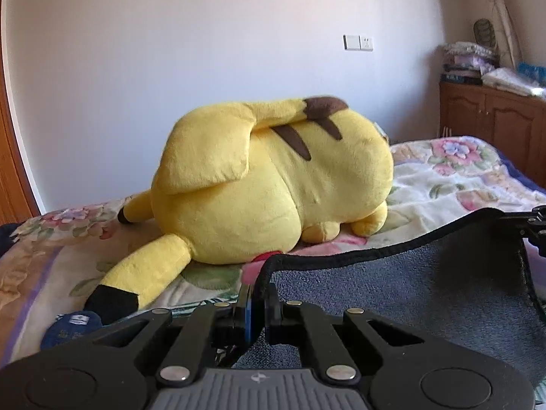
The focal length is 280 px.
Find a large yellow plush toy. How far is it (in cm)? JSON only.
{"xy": [276, 183], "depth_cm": 36.9}
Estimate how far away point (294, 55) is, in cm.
116.7
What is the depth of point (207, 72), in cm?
115.2
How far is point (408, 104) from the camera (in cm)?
134.3
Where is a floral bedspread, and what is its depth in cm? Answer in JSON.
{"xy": [465, 183], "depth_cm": 52.8}
